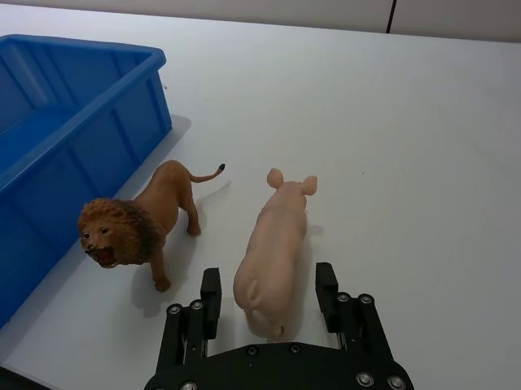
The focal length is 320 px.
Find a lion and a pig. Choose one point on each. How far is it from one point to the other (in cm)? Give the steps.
Lion: at (122, 231), depth ≈ 15.1 cm
Pig: at (264, 276), depth ≈ 14.8 cm
Gap across the image ≈ 7.0 cm
Depth gap = 15.1 − 14.8 = 0.3 cm
Distance = √(gap across the image² + depth gap²) = √(7.0² + 0.3²) = 7.0 cm
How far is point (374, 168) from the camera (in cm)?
26.2
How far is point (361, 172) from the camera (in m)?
0.260
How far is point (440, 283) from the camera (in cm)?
19.2
